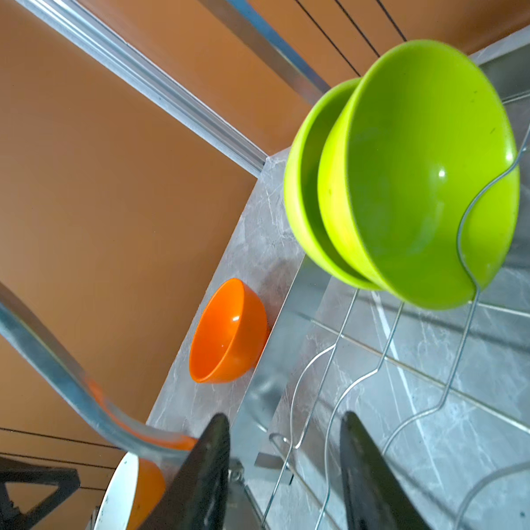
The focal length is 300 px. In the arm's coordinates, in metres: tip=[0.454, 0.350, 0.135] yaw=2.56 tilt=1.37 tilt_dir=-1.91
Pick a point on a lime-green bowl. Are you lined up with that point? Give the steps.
Lime-green bowl: pixel (421, 137)
Spot straight below the gripper: (468, 487)
Offset right in the picture ≈ 0.073 m (as if seen from straight overhead; perspective puts the point's pixel left of the landing spot)
Offset up in the picture ≈ 0.133 m
Picture right, in the arm's axes = (cos(yaw), sin(yaw)) = (cos(2.56), sin(2.56)) = (-0.836, 0.549)
Picture up, in the arm's axes = (-sin(yaw), cos(yaw)) = (-0.549, -0.836)
Move = offset right × picture right + offset up × picture up = 0.073 × (-0.836, 0.549) + 0.133 × (-0.549, -0.836) = (-0.134, -0.071) m
New position = tip + move = (0.454, 0.350) + (-0.134, -0.071) = (0.320, 0.279) m
Length of the move = √((-0.134)² + (-0.071)²) = 0.152 m
Lined up (within 0.02 m)? 0.152 ≥ 0.02, so no
